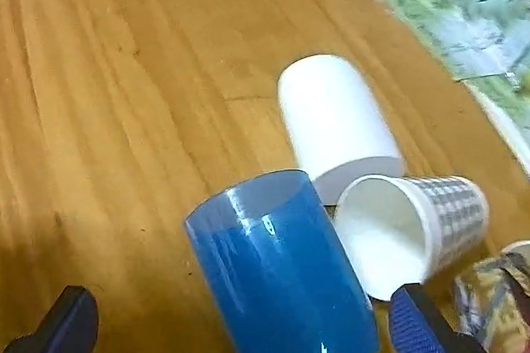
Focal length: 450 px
The estimated width of the white cup at (x=341, y=139) is 2.3 in.
Of the white cup at (x=341, y=139) and the blue cup at (x=276, y=268), the shallower in depth is the blue cup.
